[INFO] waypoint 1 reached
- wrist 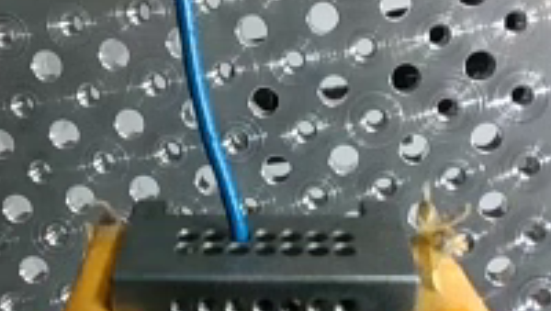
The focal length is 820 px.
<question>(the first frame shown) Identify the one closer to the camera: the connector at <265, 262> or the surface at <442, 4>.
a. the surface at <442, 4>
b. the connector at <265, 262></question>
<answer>b</answer>
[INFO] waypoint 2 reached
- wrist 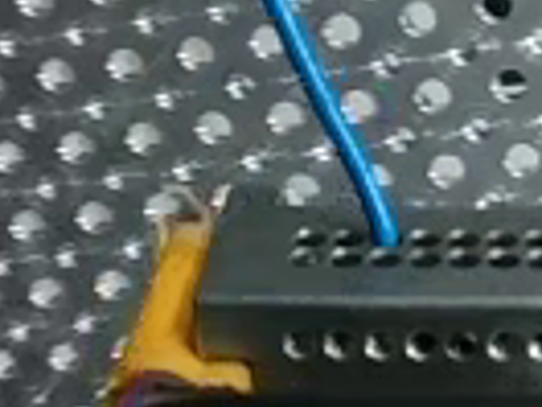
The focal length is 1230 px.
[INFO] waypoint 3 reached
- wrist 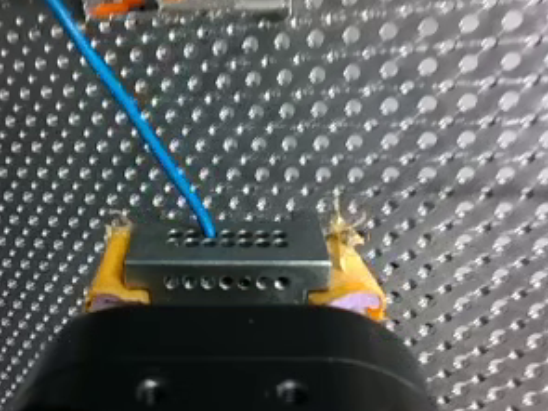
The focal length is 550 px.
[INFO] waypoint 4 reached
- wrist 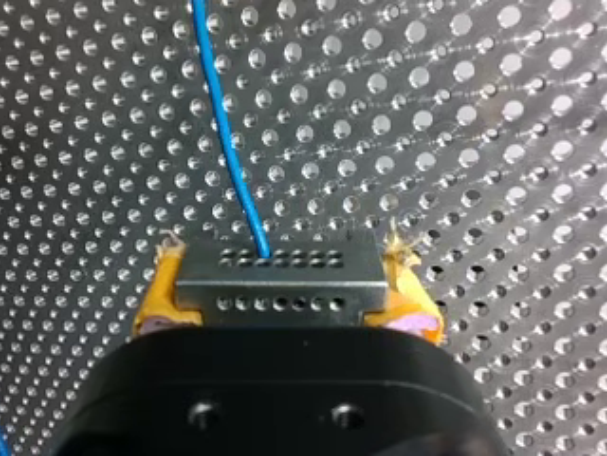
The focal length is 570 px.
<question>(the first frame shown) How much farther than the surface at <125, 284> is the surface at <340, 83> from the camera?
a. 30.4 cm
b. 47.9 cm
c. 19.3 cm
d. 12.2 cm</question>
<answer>d</answer>
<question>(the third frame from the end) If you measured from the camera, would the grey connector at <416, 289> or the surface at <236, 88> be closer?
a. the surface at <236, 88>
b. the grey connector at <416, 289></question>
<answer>b</answer>
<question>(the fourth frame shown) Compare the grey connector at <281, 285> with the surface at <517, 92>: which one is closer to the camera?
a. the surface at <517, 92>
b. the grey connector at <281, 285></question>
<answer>b</answer>
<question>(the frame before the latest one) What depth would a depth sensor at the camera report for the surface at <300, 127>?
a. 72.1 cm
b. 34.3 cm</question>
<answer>b</answer>
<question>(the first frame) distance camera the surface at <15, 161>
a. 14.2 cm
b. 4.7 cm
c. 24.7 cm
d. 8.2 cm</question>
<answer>c</answer>
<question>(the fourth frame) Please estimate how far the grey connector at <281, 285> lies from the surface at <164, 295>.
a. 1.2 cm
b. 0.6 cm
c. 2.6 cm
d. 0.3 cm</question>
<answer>c</answer>
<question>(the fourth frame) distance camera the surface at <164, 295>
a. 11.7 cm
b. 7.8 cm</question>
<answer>a</answer>
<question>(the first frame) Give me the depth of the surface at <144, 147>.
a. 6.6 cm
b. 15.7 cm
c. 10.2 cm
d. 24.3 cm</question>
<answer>d</answer>
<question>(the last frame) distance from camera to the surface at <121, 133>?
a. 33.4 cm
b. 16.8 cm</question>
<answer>a</answer>
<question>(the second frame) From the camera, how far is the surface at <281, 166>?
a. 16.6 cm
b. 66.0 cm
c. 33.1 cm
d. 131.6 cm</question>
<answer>c</answer>
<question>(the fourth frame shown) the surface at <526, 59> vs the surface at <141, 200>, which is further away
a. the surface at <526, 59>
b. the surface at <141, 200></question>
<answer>b</answer>
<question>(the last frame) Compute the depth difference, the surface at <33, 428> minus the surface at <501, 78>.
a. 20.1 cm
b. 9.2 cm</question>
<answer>a</answer>
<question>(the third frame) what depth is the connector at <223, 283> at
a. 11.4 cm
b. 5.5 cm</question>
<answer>a</answer>
